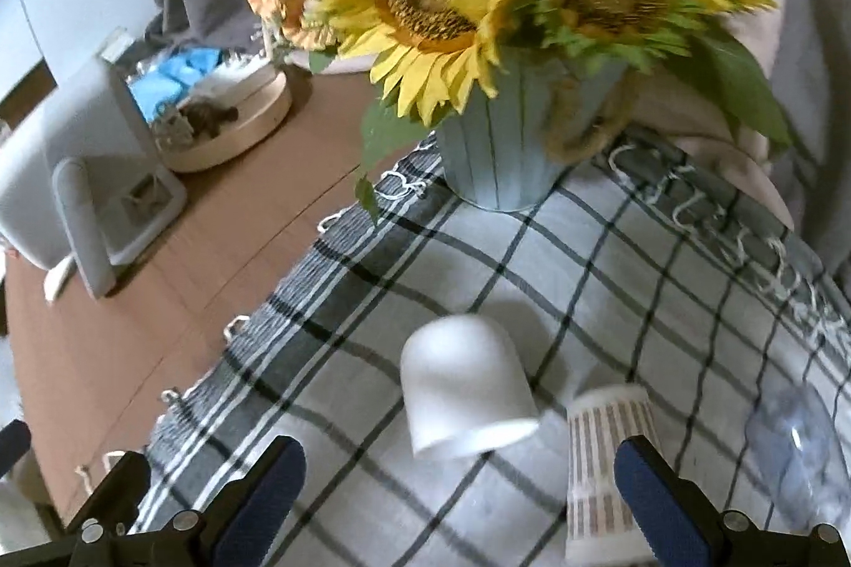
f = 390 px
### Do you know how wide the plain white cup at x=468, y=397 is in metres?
0.061 m

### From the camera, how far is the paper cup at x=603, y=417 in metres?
0.184 m

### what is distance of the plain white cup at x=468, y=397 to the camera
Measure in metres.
0.171 m

